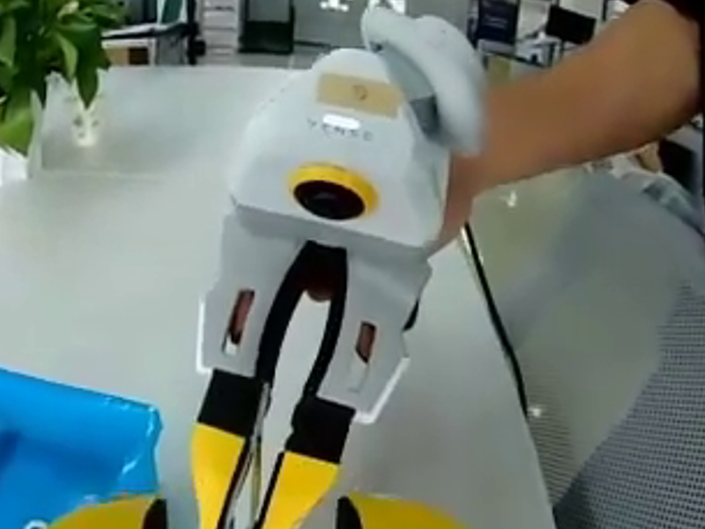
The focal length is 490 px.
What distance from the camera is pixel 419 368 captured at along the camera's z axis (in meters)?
0.354

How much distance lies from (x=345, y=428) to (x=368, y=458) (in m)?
0.117

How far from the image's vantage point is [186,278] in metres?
0.411

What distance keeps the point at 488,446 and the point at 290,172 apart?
0.236m

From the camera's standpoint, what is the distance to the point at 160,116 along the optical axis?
0.903 meters

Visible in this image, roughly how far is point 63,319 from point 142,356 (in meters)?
0.082

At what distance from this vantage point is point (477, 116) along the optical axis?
0.150 meters

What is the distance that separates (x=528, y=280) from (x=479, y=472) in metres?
0.208

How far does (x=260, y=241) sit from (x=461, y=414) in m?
0.202

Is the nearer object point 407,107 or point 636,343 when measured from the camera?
point 407,107

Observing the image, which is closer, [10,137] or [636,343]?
[636,343]

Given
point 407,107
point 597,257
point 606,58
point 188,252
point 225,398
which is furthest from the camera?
point 188,252

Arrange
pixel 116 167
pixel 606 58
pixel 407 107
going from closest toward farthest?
1. pixel 407 107
2. pixel 606 58
3. pixel 116 167

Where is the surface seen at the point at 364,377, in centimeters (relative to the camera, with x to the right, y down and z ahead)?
(0.5, 4.2, 17.8)

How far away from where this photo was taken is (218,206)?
0.548 meters

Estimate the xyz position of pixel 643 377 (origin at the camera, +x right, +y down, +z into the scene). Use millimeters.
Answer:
(201, 72, 281)

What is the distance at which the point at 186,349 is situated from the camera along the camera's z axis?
1.086 ft

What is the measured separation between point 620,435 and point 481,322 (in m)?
0.169

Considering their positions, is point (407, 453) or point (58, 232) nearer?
point (407, 453)

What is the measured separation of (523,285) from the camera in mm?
434

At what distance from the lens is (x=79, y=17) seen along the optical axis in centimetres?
47.8

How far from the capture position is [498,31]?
5.386 m

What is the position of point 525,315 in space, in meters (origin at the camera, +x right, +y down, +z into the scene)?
(0.156, 0.043, 0.415)
